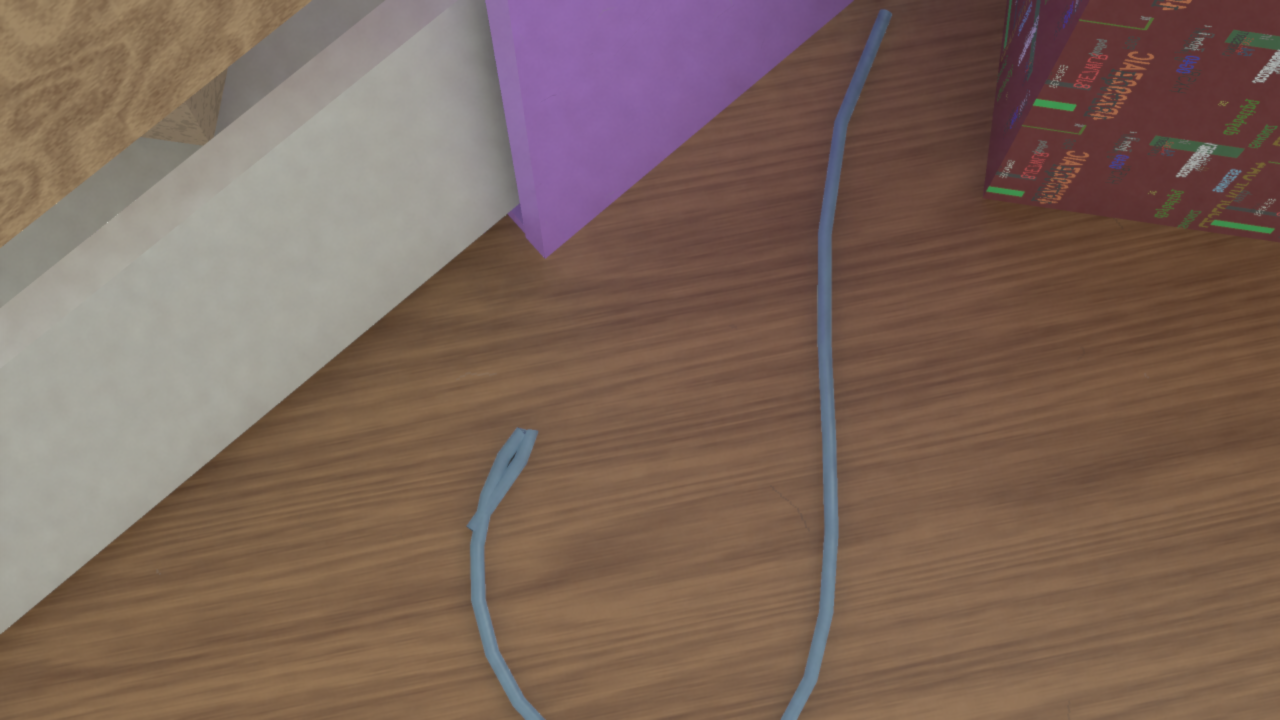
[INFO] foreground pick, point (1153, 222) vs point (170, 196): point (170, 196)
[INFO] point (81, 546) / point (170, 196) distance (cm): 12.7
[INFO] farther object (point (794, 0) | point (492, 17)): point (794, 0)
[INFO] nearer to lens (point (81, 546) / point (348, 91)): point (348, 91)
[INFO] point (1248, 382) depth from viewpoint (cm): 47.3
[INFO] line length point (1248, 382) to point (1153, 222) (cm): 4.2
[INFO] 3D dist point (794, 0) to point (492, 17) (cm): 12.2
